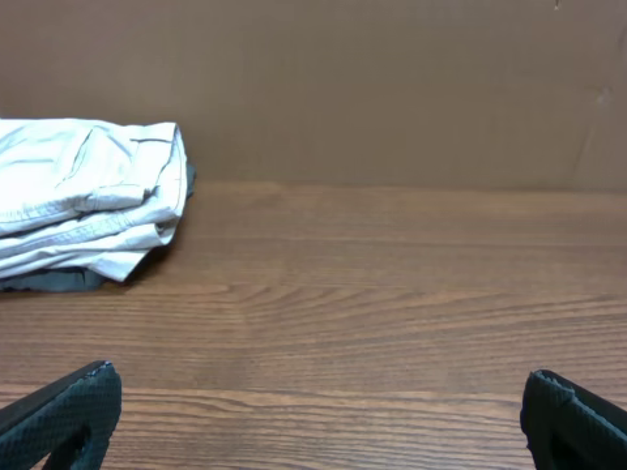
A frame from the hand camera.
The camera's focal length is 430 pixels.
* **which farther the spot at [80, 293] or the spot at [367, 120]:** The spot at [367, 120]
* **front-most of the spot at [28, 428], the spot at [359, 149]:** The spot at [28, 428]
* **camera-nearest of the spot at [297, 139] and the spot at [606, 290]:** The spot at [606, 290]
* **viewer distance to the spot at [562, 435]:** 79 millimetres
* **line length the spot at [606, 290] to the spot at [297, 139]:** 406 millimetres
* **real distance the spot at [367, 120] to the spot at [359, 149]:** 41 millimetres
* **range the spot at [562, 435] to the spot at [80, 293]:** 402 millimetres
